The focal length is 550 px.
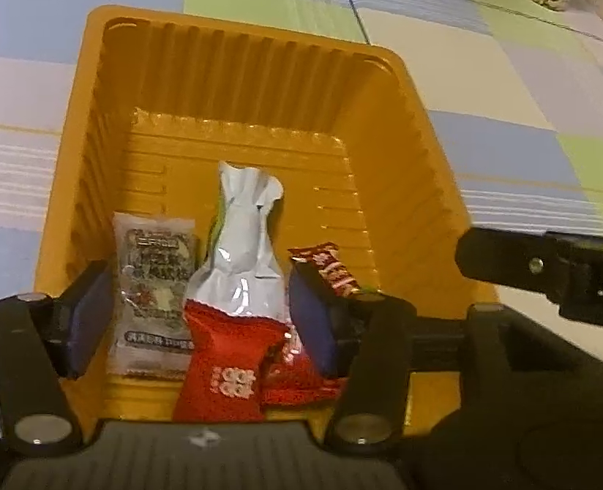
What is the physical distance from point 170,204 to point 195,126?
0.07 metres

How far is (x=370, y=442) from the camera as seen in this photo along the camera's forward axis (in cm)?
6.6

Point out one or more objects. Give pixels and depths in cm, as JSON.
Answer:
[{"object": "orange tray", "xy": [247, 58], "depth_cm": 33.6}]

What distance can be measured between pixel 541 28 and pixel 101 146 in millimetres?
585

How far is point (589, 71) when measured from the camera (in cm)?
59.0

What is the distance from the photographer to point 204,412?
0.752 ft

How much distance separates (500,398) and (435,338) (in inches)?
1.08

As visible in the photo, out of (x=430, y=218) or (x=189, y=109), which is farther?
(x=189, y=109)

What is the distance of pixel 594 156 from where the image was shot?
0.48 m

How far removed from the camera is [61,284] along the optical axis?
197 mm

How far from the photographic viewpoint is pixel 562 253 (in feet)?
0.53

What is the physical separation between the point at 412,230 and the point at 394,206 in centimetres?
2.5

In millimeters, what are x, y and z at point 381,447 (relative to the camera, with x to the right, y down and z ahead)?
(11, 26, 66)

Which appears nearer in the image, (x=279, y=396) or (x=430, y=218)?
(x=279, y=396)

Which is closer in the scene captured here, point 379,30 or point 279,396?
point 279,396

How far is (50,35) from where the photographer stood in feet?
1.19

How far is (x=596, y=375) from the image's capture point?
0.07 meters

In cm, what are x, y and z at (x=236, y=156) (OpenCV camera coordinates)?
(-4.2, -5.8, 35.1)
